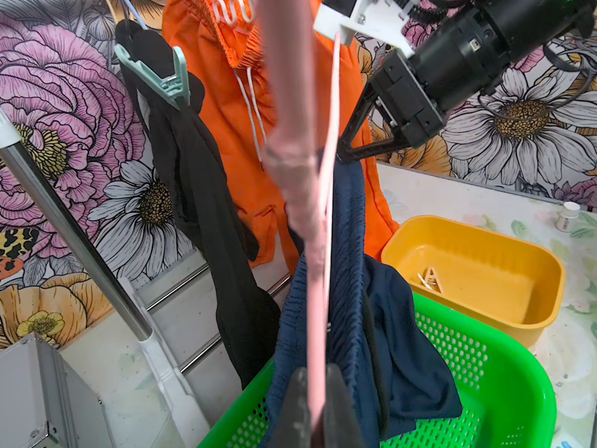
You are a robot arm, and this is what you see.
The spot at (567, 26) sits 203 mm from the camera.
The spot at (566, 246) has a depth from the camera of 543 mm.
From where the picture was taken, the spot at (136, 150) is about 637 mm away.
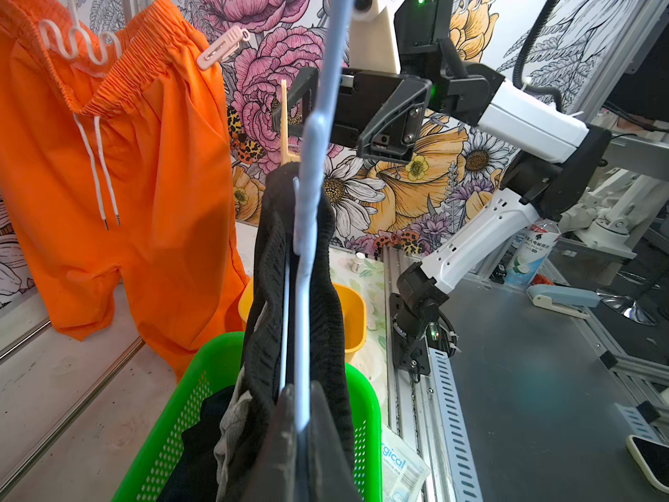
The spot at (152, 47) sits 279 mm from the camera.
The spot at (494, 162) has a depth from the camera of 755 mm.
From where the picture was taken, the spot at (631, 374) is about 719 mm away.
